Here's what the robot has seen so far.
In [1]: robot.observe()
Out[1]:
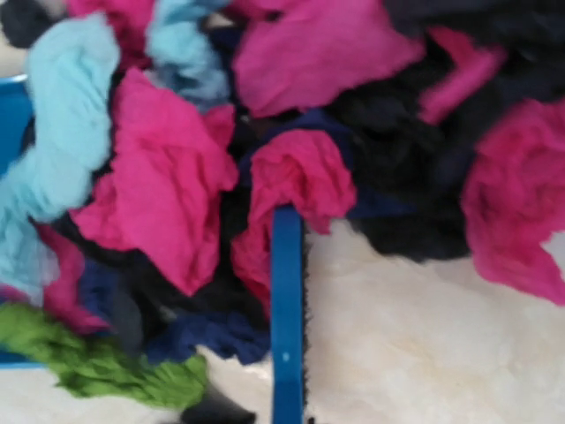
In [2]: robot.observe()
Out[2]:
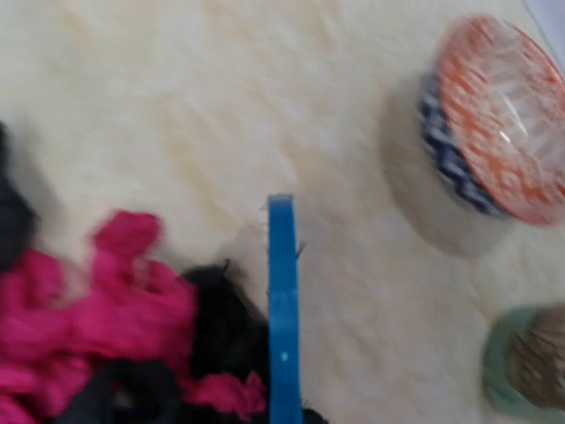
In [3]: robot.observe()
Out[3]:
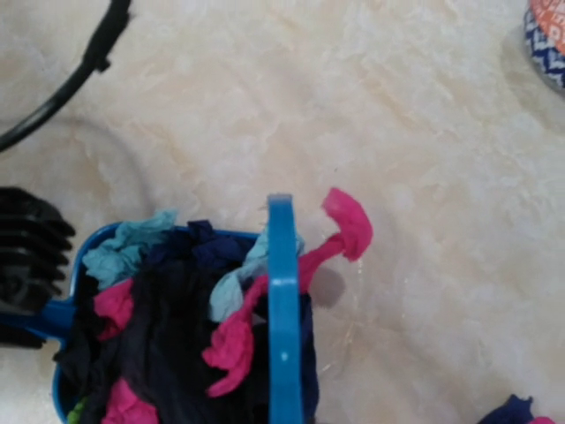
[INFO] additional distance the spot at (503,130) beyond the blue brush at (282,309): 18.7 cm.
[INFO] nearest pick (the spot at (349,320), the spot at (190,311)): The spot at (190,311).
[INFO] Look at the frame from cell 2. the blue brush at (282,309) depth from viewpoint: 11.3 cm.
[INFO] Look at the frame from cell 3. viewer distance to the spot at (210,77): 30.0 cm.
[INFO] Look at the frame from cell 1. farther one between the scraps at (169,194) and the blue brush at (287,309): The blue brush.
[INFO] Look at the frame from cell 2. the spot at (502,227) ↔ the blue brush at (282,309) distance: 21.6 cm.
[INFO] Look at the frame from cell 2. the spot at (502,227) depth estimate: 27.4 cm.
